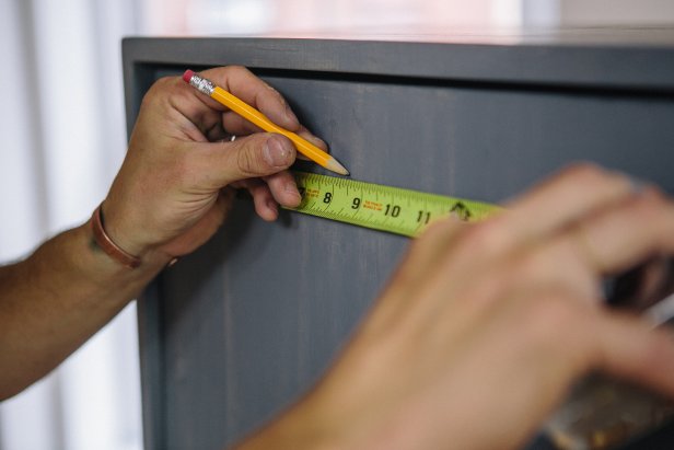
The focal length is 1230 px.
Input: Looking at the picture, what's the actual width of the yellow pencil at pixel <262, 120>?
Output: approximately 0.3 inches
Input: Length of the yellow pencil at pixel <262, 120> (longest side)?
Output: approximately 5.8 inches
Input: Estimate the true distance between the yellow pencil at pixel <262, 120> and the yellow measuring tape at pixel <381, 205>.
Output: approximately 4.9 inches
